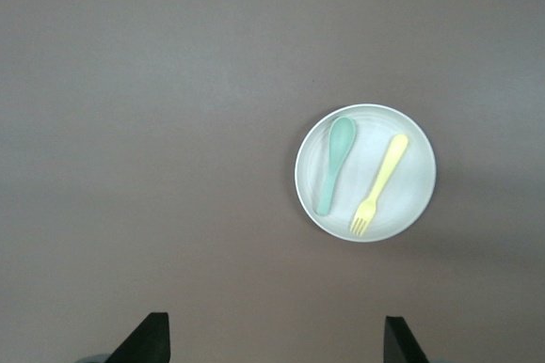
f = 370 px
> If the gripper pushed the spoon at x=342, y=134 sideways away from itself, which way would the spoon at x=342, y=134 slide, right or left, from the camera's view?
right
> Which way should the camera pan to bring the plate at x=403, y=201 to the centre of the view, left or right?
right
